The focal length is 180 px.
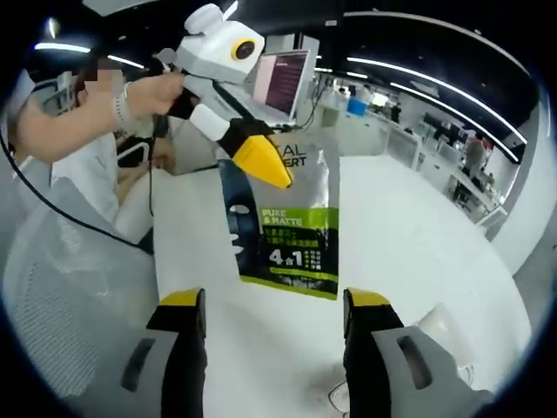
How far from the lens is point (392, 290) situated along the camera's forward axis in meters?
0.267

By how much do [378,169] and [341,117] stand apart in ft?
7.643

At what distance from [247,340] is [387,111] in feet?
17.189

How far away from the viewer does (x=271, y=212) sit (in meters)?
0.166

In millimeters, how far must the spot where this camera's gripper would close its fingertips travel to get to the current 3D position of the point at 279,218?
61

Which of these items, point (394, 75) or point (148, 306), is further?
point (394, 75)

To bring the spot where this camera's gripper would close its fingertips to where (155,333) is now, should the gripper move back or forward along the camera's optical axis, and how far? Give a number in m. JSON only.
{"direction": "back", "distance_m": 0.075}

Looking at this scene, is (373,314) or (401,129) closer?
(373,314)

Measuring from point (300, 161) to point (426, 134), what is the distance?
5040 mm

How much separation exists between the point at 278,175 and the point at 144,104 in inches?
6.78

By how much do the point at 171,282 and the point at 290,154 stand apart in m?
0.248

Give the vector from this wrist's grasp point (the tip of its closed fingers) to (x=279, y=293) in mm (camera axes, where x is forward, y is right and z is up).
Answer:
(125, -5, -68)

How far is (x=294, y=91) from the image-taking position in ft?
1.517

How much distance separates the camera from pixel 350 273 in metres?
0.293

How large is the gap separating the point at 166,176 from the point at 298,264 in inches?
18.40

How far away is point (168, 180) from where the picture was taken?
0.443 m

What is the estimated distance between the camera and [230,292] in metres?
0.244

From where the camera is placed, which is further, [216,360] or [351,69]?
[351,69]

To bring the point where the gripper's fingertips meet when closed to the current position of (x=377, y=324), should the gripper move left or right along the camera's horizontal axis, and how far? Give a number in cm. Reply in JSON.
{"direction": "right", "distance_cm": 3.6}

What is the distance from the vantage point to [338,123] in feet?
8.627

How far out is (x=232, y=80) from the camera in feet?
0.514

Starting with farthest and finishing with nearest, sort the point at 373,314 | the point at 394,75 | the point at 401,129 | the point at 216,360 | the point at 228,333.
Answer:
the point at 394,75
the point at 401,129
the point at 228,333
the point at 216,360
the point at 373,314

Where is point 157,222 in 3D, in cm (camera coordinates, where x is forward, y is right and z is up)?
(32.3, -24.1, -2.5)

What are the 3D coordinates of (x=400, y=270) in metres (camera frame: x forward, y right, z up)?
(0.303, 0.258, -0.124)

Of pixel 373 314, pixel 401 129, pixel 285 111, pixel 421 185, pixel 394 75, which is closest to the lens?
pixel 373 314

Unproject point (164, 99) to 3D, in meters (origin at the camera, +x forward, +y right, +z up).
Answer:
(0.143, -0.117, 0.117)

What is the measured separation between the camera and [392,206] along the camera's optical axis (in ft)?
1.605
